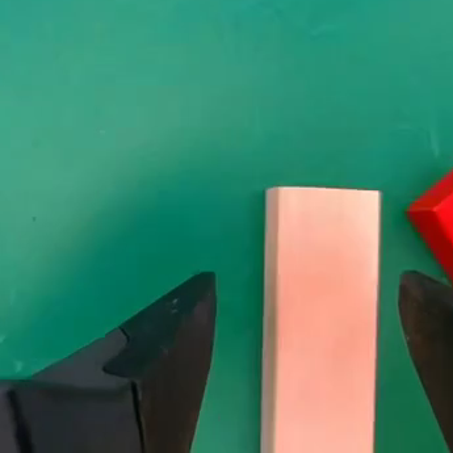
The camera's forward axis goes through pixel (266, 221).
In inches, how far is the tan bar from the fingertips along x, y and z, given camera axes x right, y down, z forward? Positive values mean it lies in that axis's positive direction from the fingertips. [0.2, 0.2, 0.1]
